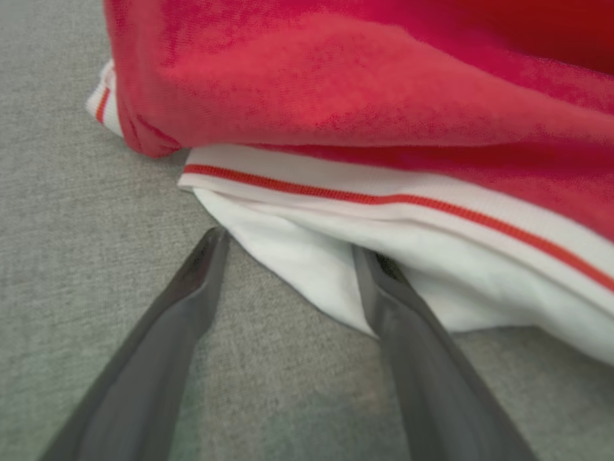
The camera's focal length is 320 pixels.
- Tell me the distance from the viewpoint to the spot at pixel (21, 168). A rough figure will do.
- Close to 10 cm.
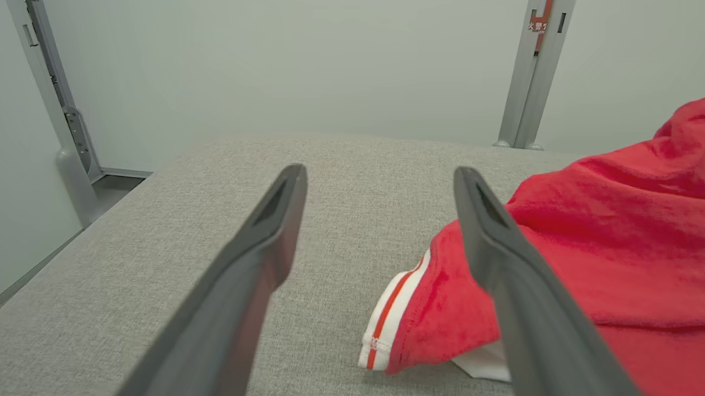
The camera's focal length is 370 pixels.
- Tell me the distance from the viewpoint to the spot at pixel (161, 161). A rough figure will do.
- Close to 91 cm.
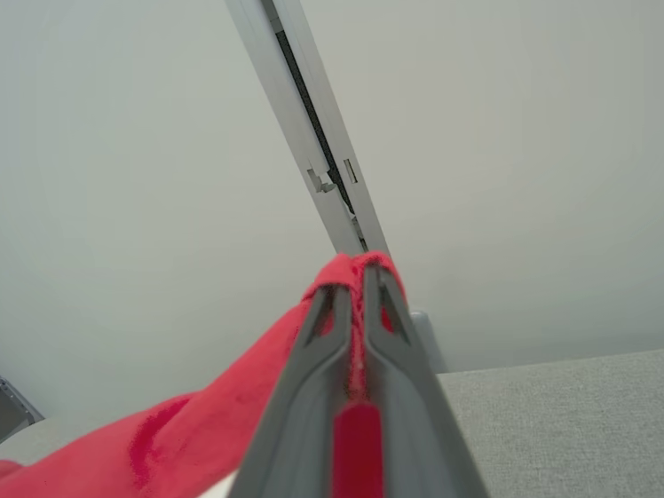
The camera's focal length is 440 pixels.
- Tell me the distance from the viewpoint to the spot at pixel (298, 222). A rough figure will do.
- Close to 65 cm.
